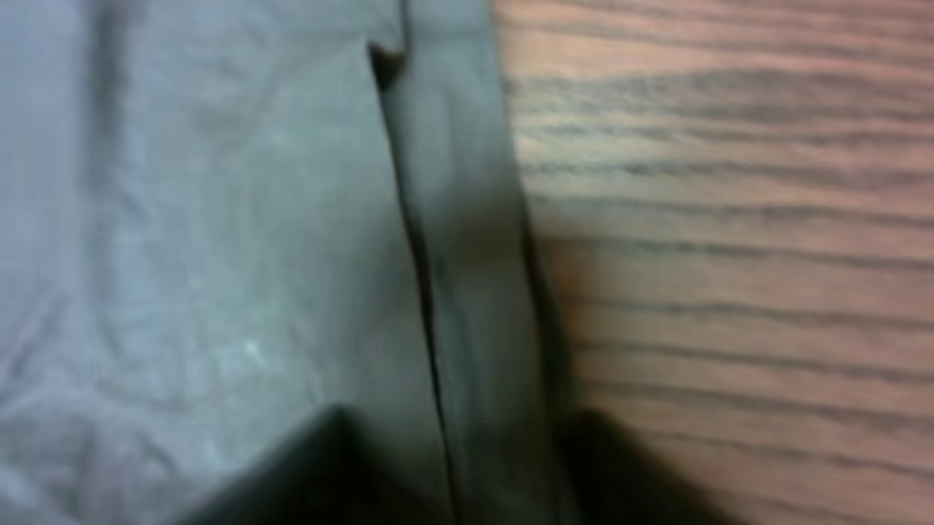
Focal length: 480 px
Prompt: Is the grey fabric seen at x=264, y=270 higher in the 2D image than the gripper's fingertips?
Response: Yes.

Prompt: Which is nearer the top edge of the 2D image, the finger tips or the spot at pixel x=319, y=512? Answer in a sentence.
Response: The finger tips are closer to the top edge than the spot at pixel x=319, y=512.

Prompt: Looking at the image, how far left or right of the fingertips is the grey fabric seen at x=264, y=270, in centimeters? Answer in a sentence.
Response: The side-to-side move that centers the gripper on the grey fabric seen at x=264, y=270 is 5 cm left.

